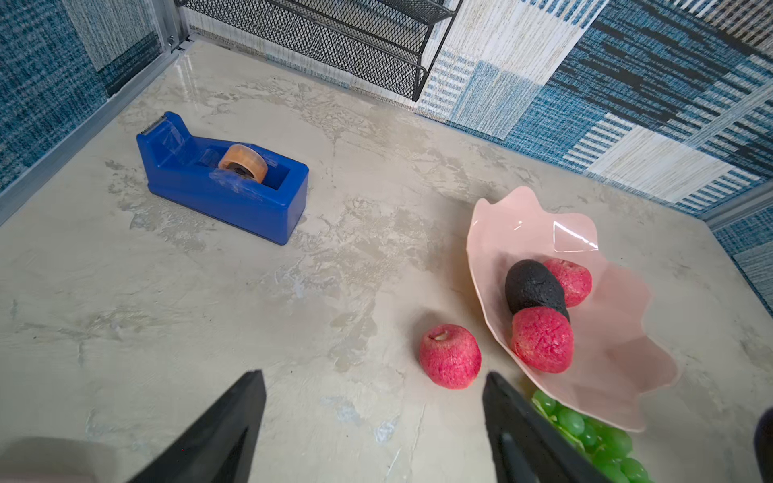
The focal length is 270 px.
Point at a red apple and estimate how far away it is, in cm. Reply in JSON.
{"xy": [449, 353], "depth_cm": 23.4}
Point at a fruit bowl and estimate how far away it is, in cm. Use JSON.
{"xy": [621, 366], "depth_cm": 29.3}
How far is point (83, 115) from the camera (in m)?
0.36
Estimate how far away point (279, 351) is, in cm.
24.3
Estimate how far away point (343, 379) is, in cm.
24.6
